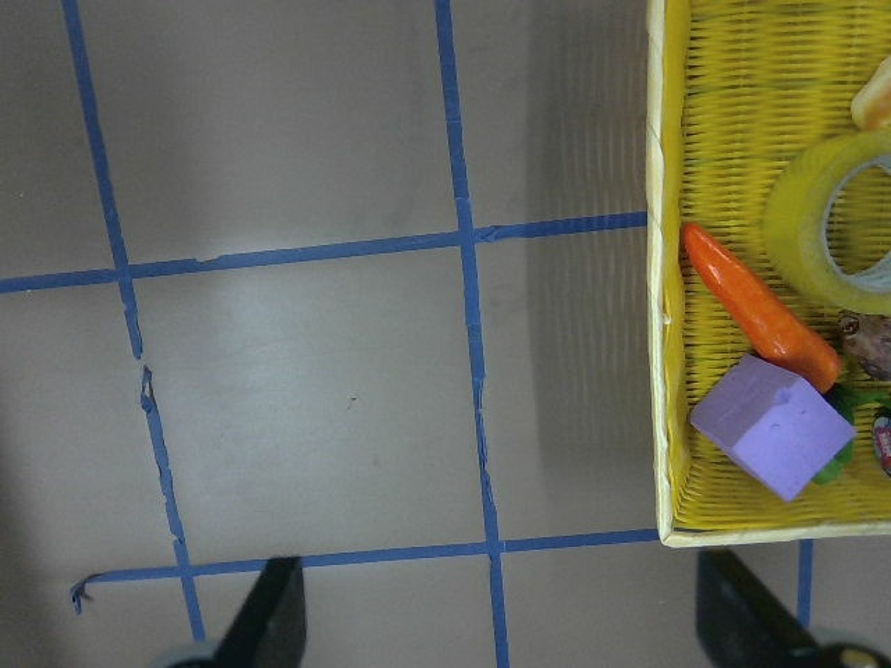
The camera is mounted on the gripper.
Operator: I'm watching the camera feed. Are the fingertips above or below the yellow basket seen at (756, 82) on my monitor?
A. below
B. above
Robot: A
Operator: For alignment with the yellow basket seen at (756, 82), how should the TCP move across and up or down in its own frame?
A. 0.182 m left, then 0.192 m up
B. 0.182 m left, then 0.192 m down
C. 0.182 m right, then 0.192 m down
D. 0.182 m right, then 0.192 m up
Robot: D
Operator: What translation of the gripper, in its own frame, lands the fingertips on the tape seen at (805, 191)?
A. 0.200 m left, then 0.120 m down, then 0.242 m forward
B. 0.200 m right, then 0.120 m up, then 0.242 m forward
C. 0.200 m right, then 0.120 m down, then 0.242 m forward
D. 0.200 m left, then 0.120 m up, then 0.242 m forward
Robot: B
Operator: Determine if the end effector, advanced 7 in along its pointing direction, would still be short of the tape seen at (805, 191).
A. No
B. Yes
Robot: B
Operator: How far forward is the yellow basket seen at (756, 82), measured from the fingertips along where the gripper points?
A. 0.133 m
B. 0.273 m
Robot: B
